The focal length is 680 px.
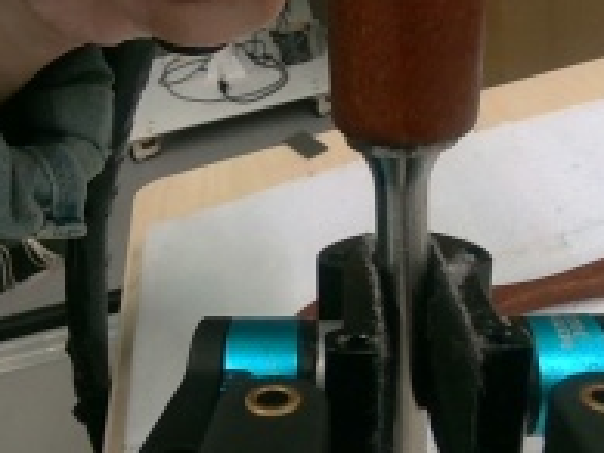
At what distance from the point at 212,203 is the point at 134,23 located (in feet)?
1.026

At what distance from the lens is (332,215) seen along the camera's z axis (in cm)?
43.9

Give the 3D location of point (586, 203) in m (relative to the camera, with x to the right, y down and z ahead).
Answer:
(0.167, -0.013, 0.390)

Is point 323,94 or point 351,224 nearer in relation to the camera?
point 351,224

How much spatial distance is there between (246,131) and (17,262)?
73.7 cm

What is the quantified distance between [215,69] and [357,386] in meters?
2.227

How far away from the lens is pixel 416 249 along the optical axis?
96mm

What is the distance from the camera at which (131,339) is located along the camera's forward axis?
1.257 ft

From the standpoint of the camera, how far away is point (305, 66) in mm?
2139

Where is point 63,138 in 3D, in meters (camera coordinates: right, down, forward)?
(-0.085, -0.031, 0.246)

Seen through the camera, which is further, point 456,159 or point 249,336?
point 456,159

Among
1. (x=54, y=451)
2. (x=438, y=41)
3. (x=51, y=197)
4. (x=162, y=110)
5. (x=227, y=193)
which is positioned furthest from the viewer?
(x=162, y=110)

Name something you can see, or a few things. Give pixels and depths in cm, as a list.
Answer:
- handle [410,20]: 7.8 cm
- metal shaft [404,246]: 9.6 cm

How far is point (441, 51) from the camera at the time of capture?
80 mm

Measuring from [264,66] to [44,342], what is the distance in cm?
114.4

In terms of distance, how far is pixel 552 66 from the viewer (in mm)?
1883

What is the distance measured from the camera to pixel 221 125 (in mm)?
2109

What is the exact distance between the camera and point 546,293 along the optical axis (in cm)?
32.0
